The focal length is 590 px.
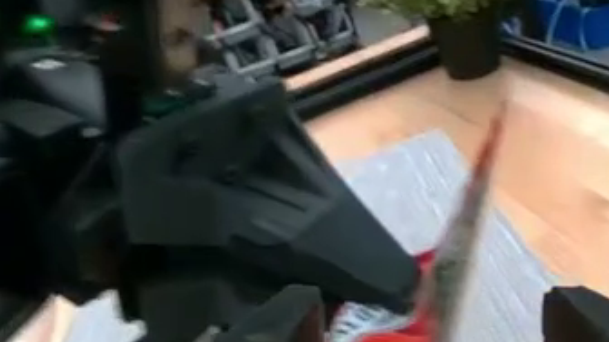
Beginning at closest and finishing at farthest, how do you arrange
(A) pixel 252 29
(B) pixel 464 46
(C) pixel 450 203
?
(C) pixel 450 203 → (B) pixel 464 46 → (A) pixel 252 29

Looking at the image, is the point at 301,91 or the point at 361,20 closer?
the point at 301,91

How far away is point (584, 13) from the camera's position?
2.39 m

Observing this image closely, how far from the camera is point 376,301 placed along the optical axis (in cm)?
13.7

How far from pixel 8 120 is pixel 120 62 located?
42 millimetres

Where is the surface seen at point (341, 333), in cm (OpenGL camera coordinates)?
(0.9, -3.7, -13.3)

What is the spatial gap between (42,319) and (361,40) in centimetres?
195.5

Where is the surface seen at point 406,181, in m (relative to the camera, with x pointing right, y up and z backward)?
(0.091, -0.010, -0.510)

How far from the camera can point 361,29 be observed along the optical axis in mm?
2350

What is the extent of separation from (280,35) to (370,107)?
1.66m

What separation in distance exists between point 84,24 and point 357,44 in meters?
2.22

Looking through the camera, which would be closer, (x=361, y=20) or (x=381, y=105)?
(x=381, y=105)

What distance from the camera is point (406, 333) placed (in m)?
0.13

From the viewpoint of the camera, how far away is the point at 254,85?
0.558 ft

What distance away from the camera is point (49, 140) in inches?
6.41

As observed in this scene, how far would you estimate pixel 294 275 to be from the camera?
0.475 ft

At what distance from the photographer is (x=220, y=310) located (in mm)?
160

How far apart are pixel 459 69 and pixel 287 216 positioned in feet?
1.79

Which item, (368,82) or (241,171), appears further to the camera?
(368,82)

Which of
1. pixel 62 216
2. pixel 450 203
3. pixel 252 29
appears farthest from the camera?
pixel 252 29

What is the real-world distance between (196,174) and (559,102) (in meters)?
0.47

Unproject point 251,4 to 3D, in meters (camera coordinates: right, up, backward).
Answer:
(-0.188, 0.613, -2.231)

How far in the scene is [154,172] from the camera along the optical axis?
14.7 cm
